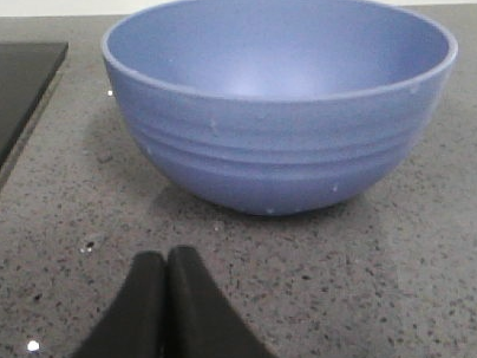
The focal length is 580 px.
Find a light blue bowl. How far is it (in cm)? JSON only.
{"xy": [274, 102], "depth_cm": 18.8}
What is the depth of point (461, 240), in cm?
23.9
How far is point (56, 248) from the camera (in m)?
0.242
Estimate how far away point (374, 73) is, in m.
0.288
